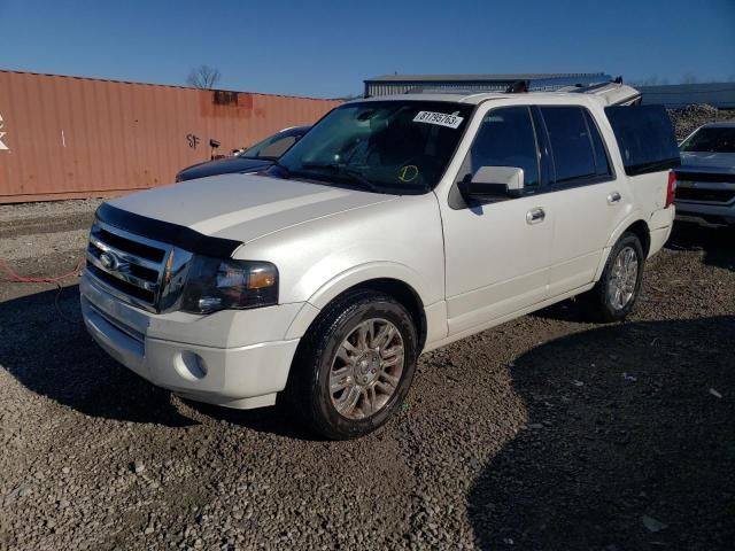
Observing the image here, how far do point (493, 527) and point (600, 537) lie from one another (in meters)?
0.45

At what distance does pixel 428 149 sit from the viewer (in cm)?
374

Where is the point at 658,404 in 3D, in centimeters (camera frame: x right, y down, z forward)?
(183, 81, 378)

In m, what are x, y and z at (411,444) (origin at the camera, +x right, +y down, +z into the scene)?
(0.24, 0.92, 3.27)

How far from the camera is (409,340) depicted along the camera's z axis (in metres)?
3.38

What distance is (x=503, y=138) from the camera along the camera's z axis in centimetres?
398

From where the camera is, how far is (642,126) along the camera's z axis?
525 cm

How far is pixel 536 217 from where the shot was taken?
4020mm

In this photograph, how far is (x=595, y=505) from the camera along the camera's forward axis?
2.78 m

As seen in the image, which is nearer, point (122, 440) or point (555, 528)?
point (555, 528)

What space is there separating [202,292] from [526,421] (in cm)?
203

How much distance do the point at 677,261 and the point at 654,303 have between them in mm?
2263

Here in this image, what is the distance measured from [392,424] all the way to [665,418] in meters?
1.64

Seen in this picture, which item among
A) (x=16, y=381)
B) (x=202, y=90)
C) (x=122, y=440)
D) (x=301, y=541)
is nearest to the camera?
(x=301, y=541)

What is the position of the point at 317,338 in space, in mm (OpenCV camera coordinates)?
(-243, 305, 2934)

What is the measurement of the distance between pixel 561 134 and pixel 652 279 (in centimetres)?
325

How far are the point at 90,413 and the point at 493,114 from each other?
121 inches

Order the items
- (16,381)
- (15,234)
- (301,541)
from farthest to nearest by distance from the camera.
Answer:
(15,234)
(16,381)
(301,541)

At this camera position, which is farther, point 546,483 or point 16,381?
point 16,381

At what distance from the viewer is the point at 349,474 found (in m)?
2.98

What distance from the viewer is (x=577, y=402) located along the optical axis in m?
3.81

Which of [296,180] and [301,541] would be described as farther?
[296,180]

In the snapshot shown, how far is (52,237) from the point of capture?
8742 millimetres
